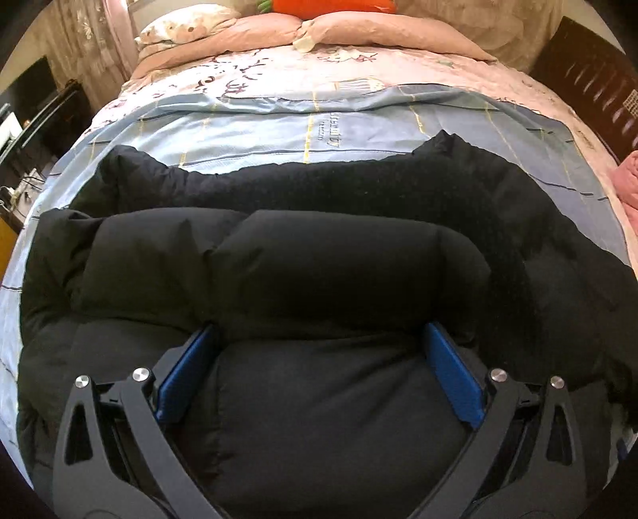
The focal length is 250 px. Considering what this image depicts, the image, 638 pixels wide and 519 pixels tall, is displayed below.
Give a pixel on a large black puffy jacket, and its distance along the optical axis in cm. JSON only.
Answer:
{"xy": [319, 248], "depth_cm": 9.1}

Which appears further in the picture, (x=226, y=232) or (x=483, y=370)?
(x=226, y=232)

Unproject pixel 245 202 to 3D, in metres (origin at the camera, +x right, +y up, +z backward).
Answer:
(-0.047, 0.033, -0.150)

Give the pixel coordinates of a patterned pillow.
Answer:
[184, 28]

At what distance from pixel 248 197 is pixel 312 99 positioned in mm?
255

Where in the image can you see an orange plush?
(330, 5)

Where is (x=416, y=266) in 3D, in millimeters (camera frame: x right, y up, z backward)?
(39, -5, -92)

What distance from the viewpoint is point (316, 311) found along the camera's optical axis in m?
0.096

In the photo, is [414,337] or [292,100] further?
[292,100]

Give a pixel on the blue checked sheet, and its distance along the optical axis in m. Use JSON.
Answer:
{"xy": [247, 132], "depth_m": 0.277}

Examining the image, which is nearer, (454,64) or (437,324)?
(437,324)

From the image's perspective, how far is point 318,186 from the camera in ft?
0.483

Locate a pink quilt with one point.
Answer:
(627, 182)

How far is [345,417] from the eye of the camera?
0.248 feet

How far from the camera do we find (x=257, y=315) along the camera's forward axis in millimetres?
98

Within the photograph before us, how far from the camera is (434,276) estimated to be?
9.4cm

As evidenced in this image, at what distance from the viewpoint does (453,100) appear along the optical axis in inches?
12.28

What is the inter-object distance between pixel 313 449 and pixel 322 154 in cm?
25.9

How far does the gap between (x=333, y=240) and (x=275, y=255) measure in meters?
0.022

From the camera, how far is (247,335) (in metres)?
0.101

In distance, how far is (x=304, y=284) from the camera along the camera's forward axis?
0.303 feet

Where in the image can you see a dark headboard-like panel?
[589,80]

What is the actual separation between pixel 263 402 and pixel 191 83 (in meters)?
0.626
